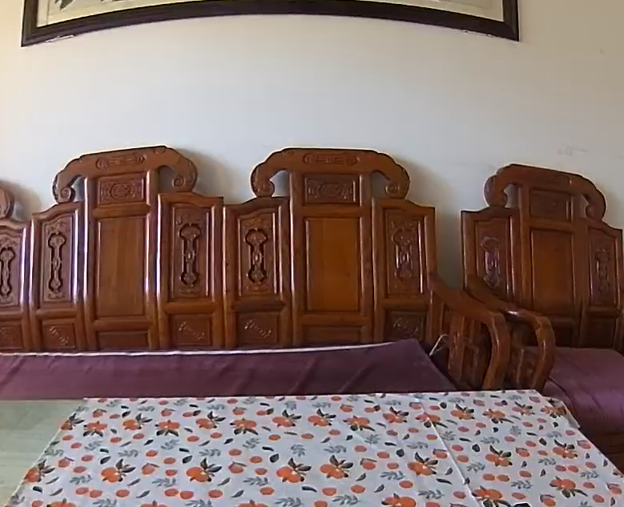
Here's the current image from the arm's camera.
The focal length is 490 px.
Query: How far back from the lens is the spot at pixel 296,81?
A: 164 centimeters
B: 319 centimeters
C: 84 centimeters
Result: A
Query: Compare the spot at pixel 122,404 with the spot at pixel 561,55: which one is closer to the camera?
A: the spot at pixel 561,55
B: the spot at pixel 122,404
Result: B
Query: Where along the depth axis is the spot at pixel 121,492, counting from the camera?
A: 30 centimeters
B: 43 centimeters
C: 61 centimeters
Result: C
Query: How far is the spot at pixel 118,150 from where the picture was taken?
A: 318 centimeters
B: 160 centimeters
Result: B
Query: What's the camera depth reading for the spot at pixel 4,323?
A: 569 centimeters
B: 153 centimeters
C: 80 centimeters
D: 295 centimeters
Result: B
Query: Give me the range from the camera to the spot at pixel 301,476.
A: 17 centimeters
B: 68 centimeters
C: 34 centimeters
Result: B
